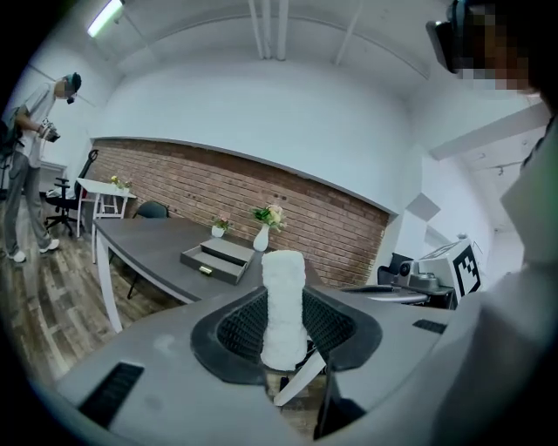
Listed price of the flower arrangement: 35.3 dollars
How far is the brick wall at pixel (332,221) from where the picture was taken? 1113mm from the camera.
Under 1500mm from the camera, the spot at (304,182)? Yes.
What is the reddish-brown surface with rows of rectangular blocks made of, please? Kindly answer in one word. Brick
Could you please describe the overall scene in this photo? A gripper holds a white, fuzzy object in a room with wooden flooring and a wall that is part brick and part white. Behind it is a dark-topped table with flowers and a grey box-like organiser, and a person wearing headgear stands on the left. Part of another person is visible at the right edge.
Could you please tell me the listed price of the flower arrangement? The listed price of the flower arrangement is 35.3 dollars.
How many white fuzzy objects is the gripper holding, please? Just one.
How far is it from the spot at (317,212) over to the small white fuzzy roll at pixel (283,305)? About 1072mm.
